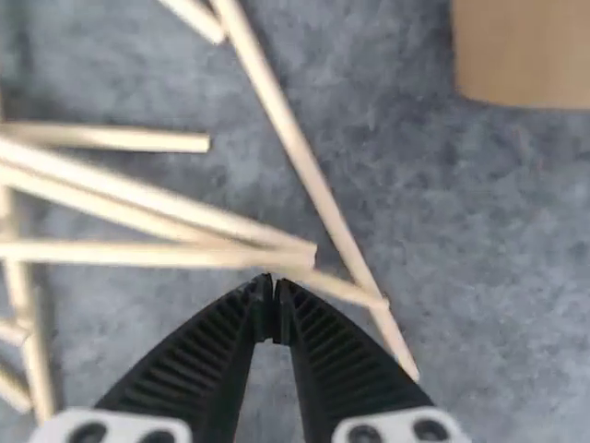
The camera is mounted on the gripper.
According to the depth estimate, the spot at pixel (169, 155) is 12.5 cm from the camera.
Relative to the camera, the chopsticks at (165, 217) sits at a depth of 11.9 cm.
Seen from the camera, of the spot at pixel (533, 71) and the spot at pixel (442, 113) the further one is the spot at pixel (442, 113).
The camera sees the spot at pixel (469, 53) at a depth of 8.9 cm.
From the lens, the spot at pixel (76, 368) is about 14.9 cm away.
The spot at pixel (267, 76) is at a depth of 11.4 cm.
